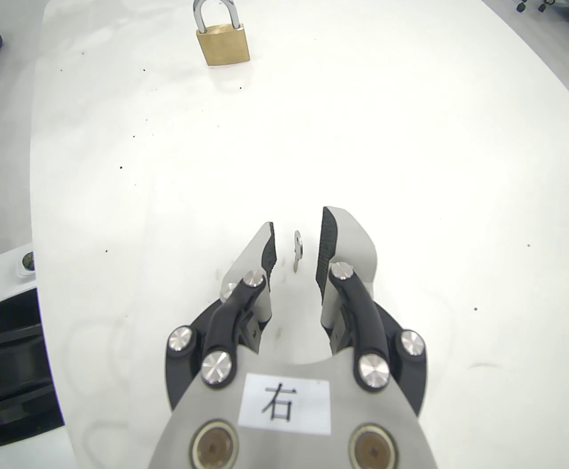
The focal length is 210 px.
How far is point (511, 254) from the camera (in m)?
0.155
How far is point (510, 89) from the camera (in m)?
0.205
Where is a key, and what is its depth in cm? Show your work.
Position in the image: (298, 250)
Edge pixels: (298, 267), (299, 231)
Size in the image = sqrt((299 - 298)**2 + (267 - 231)**2) = 36 px
Real size ~ 2.7 cm
Depth = focal length * real size / size in the image = 210 * 2.7 / 36 = 15.8 cm
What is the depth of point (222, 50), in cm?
20.2
